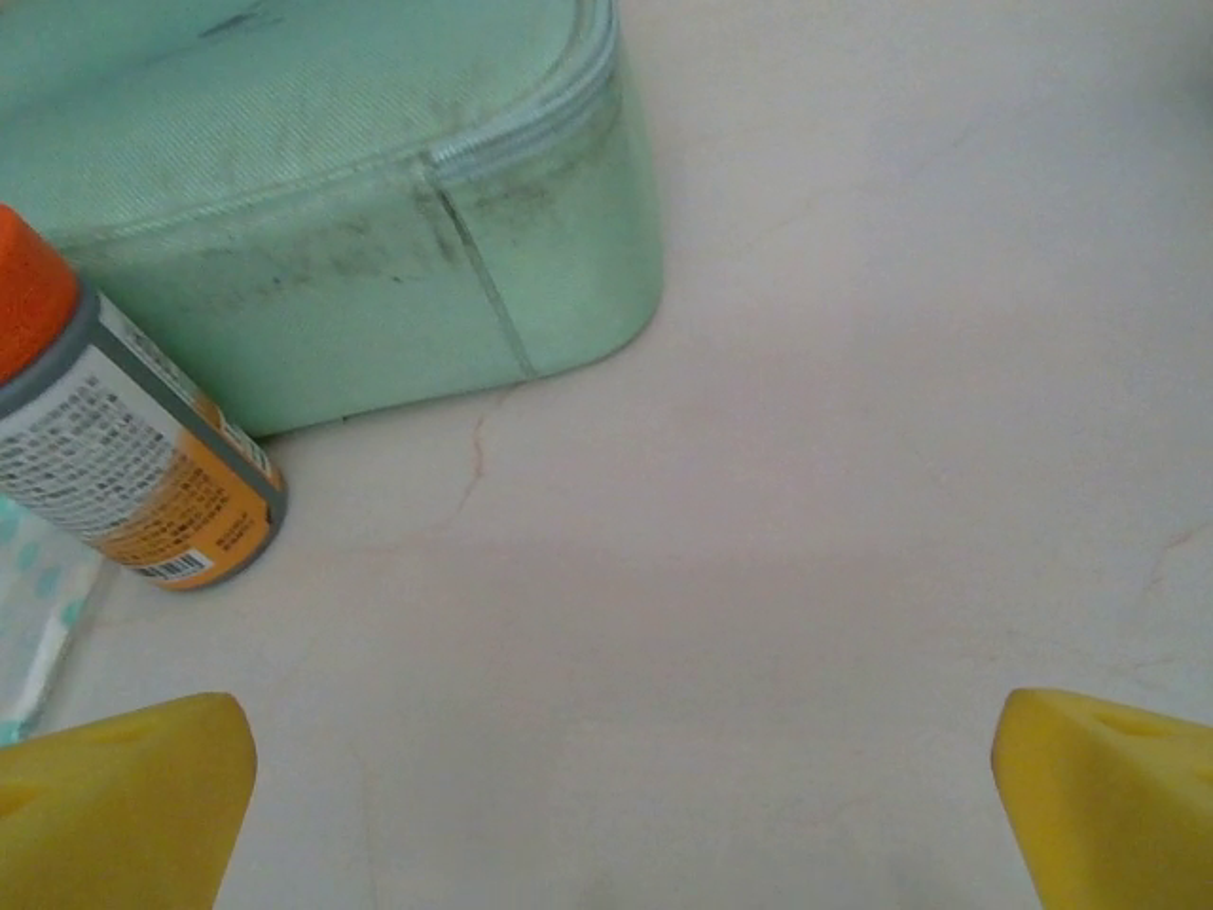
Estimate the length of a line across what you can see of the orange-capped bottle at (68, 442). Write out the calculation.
Real span ≈ 5.0 cm
Endpoints: (14, 499), (157, 351)
Apparent span = √((157 − 14)² + (499 − 351)²) = 206 px
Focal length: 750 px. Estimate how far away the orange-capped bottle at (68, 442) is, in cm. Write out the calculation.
Distance from the camera = focal length × real span / apparent span = 750 × 5.0 / 206 = 18.2 cm
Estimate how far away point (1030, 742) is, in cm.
8.7
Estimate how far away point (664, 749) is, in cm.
17.4
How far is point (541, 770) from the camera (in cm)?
17.7
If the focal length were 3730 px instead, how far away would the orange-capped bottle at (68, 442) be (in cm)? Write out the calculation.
Distance from the camera = focal length × real span / apparent span = 3730 × 5.0 / 206 = 90.5 cm
